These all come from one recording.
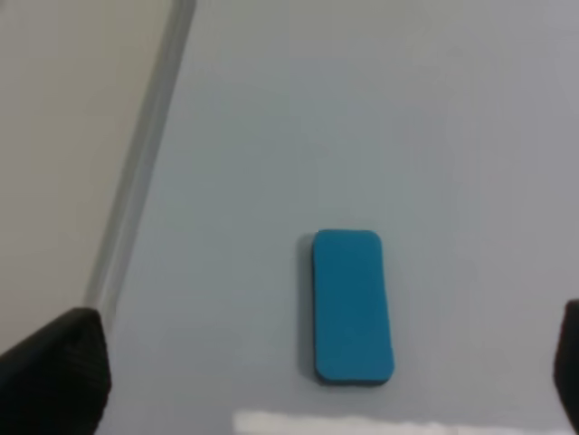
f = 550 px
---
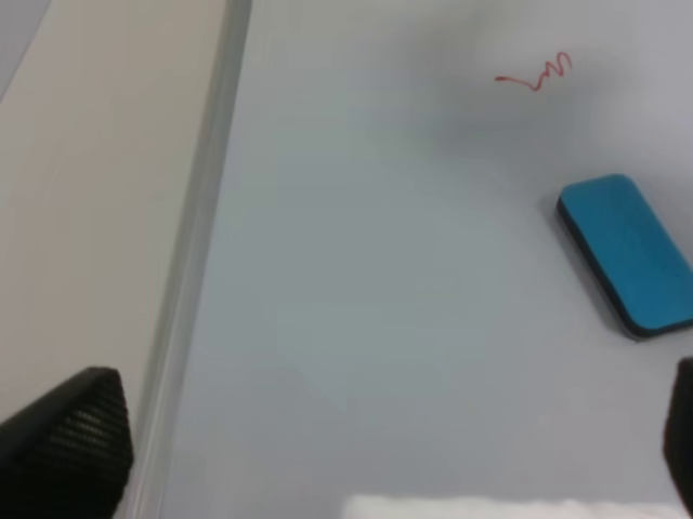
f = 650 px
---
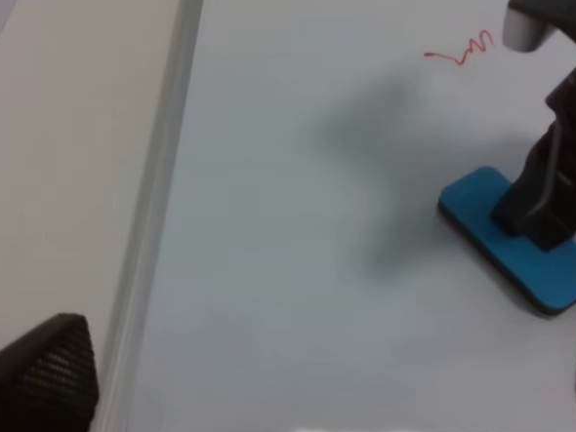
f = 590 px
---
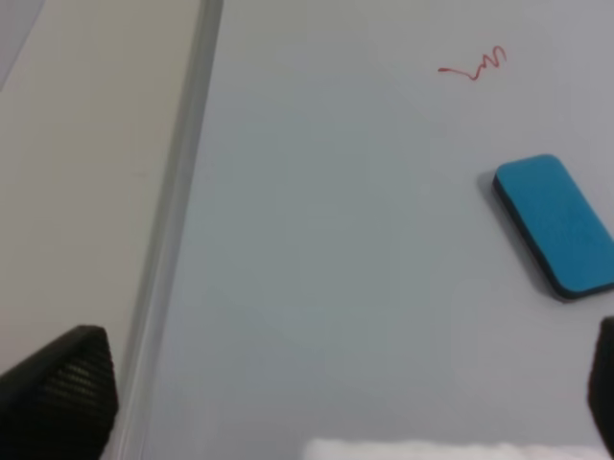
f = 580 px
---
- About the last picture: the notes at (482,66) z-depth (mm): 502
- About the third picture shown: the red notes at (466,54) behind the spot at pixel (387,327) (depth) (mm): 140
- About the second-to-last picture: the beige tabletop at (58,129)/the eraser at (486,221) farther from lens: beige tabletop
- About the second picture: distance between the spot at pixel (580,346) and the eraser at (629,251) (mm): 67
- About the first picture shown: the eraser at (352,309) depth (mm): 342
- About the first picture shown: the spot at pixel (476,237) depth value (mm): 412
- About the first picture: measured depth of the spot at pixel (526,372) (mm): 352
